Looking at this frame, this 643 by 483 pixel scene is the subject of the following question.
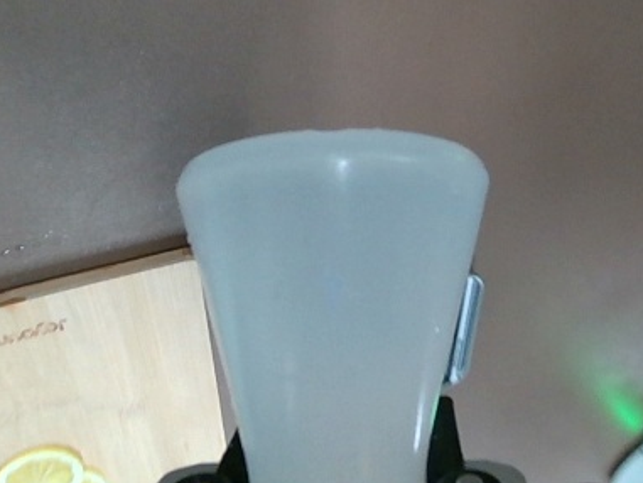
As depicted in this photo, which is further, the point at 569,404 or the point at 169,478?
the point at 569,404

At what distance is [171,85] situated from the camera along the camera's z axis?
1.246 ft

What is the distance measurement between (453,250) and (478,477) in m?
0.045

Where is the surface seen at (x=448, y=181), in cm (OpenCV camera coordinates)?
(2.7, -1.3, 13.7)

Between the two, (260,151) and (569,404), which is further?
(569,404)

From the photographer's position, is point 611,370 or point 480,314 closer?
point 480,314

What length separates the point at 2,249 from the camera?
407mm

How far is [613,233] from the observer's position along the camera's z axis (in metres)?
0.650

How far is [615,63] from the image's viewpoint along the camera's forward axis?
502mm

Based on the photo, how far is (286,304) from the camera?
13.2cm

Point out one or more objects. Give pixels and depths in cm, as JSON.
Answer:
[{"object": "sauce", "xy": [335, 340], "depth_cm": 13.0}]

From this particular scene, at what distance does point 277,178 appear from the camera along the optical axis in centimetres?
13.2

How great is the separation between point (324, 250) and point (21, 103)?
28.6 cm

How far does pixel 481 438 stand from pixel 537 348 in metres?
0.150

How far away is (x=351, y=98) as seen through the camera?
1.409 feet

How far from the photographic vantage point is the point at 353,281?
0.131 metres

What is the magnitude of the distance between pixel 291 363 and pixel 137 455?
0.457m

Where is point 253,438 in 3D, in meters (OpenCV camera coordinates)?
(-0.013, 0.039, 0.136)
